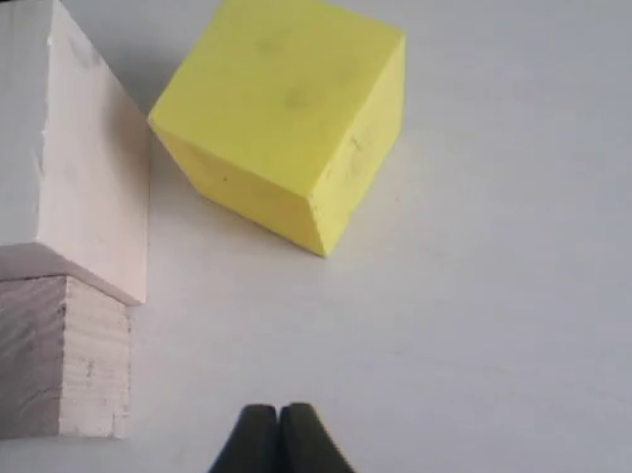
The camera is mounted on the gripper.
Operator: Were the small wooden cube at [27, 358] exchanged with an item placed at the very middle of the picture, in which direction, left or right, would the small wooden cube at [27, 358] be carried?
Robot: Right.
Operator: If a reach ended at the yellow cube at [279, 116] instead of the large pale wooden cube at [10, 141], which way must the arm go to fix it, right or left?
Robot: Left.
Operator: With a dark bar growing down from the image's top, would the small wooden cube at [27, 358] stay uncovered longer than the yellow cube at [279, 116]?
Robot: Yes.
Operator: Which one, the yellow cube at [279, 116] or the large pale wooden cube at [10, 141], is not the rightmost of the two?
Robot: The large pale wooden cube.
